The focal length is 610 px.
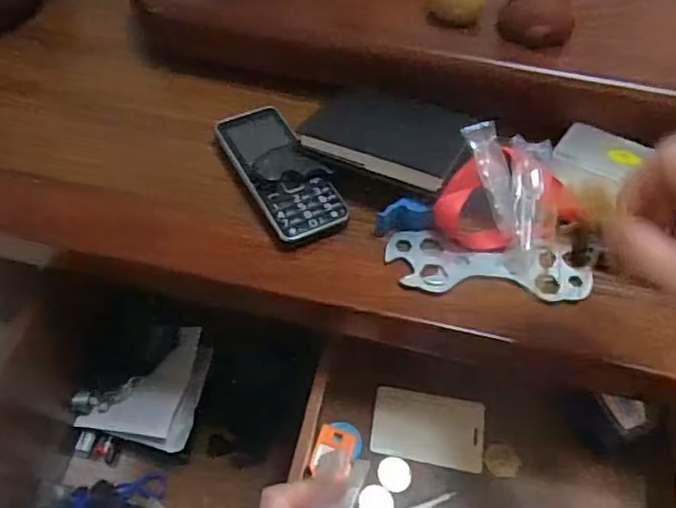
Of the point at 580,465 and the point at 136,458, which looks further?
the point at 136,458

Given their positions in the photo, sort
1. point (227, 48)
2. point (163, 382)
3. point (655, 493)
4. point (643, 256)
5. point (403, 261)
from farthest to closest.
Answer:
point (163, 382), point (227, 48), point (655, 493), point (403, 261), point (643, 256)

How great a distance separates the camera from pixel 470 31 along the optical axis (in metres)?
0.479

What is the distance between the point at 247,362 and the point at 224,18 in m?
0.337

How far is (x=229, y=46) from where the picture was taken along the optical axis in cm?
50.2

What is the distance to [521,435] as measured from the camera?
47.9 cm

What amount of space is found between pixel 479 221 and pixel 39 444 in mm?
446

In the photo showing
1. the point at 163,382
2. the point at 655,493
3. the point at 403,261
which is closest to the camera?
the point at 403,261

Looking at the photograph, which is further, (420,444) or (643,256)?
(420,444)

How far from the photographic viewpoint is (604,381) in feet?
1.560

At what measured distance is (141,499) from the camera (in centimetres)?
55.9

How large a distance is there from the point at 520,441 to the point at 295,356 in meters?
0.253

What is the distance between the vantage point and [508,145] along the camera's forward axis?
0.407 meters

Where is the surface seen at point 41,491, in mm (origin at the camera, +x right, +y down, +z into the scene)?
(-265, 212, 546)

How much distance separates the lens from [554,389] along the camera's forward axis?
48.2cm

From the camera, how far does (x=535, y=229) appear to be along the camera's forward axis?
1.295ft

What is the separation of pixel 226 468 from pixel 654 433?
38.8cm

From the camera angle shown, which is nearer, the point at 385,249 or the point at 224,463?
the point at 385,249

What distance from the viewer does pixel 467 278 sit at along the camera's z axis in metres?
0.389

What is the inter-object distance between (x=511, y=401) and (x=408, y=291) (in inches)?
6.44

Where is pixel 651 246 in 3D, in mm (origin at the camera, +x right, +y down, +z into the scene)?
(132, -4, 260)

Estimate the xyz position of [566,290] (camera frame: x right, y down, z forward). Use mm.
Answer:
(142, 22, 386)

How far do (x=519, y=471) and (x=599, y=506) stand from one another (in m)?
0.058
